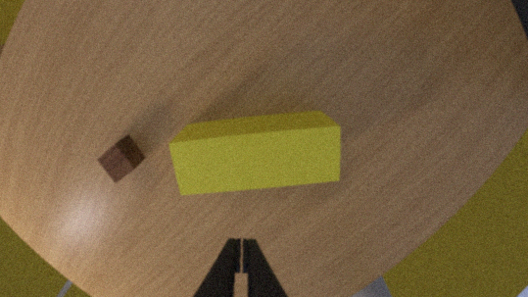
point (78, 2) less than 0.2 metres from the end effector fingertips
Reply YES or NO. NO
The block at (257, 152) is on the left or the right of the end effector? right
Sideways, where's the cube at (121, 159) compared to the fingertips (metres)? left 0.132 metres
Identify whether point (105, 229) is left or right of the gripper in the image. left
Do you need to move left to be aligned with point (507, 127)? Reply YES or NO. NO
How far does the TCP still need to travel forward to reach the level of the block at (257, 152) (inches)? 4.3 inches
